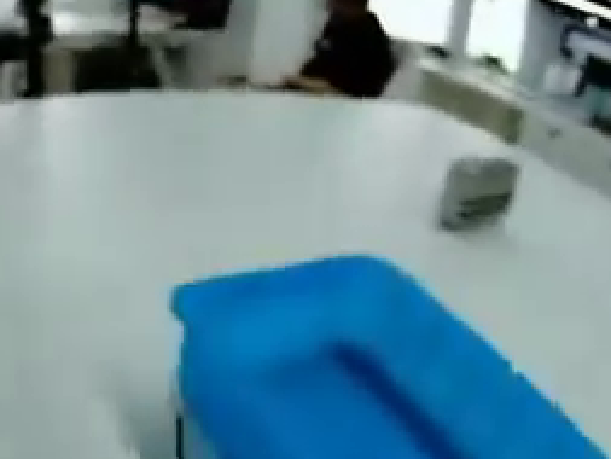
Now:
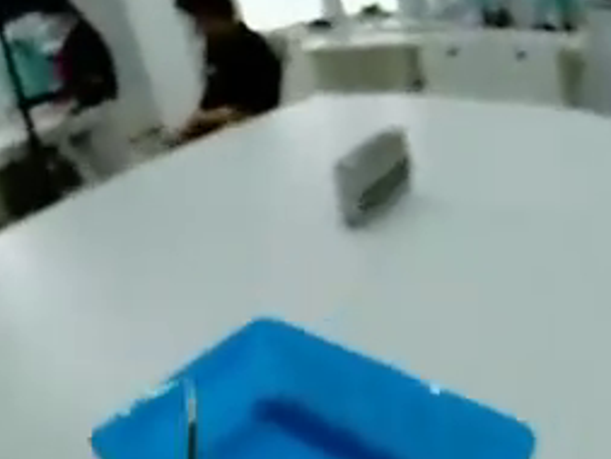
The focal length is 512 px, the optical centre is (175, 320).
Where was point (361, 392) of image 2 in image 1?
[455, 368]
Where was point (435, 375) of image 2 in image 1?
hidden
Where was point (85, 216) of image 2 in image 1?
[173, 113]
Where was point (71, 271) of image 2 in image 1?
[151, 153]
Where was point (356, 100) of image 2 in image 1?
[462, 126]
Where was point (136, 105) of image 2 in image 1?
[236, 46]
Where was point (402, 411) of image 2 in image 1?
[491, 403]
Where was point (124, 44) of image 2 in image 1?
out of view
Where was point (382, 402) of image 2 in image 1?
[474, 386]
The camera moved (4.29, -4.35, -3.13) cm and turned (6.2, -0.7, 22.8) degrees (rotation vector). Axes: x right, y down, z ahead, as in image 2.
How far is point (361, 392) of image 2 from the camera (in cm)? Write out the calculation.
Match in image 1: (455, 368)
Lens distortion: too large to triangulate
Depth ≈ 23.9 cm
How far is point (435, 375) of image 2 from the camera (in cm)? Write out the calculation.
Match in image 1: hidden, so can't triangulate
Depth ≈ 28.4 cm
